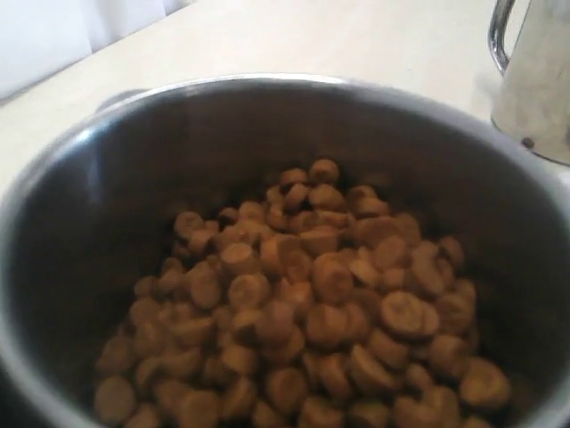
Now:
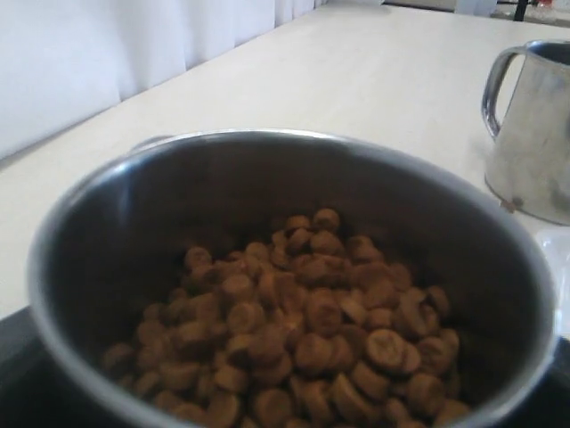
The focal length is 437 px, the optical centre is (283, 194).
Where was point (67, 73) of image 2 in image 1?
[27, 22]
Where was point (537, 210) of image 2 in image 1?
[549, 151]
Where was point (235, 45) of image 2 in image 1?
out of view
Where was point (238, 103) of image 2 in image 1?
[222, 49]
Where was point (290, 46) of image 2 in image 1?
out of view
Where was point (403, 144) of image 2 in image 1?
[402, 84]
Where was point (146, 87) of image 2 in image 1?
[121, 36]
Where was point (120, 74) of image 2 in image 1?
[90, 21]
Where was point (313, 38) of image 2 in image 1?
out of view
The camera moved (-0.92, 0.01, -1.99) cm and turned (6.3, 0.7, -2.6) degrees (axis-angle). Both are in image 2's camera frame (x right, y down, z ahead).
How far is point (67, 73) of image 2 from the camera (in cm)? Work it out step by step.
Match in image 1: (27, 22)
Lens distortion: small
Corrected for the turn = (27, 22) rotated by (-6.3, -0.7, 2.6) degrees = (36, 63)
Shift in x = 36 - 67 = -31 px
Pixels from centre = 36 - 283 = -247 px
Depth = (focal length * move right - pixels from centre * move ahead) / shift = (437 * (-0.92) - (-247) * (-1.99)) / (-31) = (-402.04 - 491.53) / (-31) = -893.57 / (-31) = 28.8 cm
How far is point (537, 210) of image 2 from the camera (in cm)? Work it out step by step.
Match in image 1: (549, 151)
Lens distortion: small
Corrected for the turn = (549, 151) rotated by (-6.3, -0.7, 2.6) degrees = (541, 211)
Shift in x = 541 - 537 = 4 px, too small to triangulate
Depth by eye ≈ 23.8 cm
